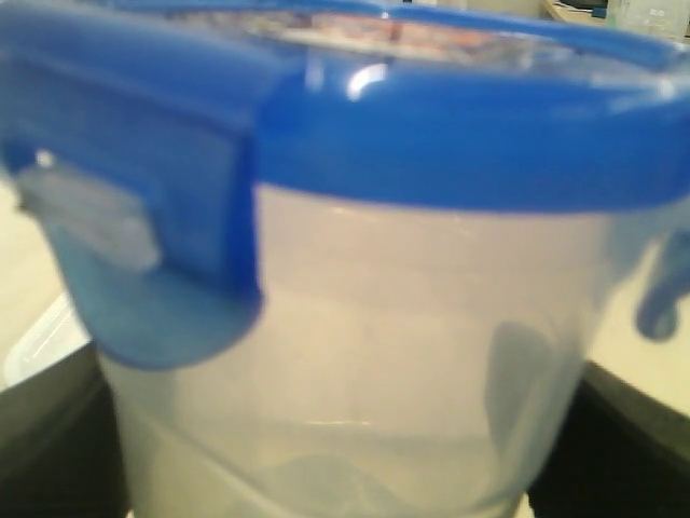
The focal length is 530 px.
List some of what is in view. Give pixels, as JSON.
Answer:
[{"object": "lid", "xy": [453, 141]}, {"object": "container", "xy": [377, 345]}]

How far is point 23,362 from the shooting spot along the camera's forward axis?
0.899 ft
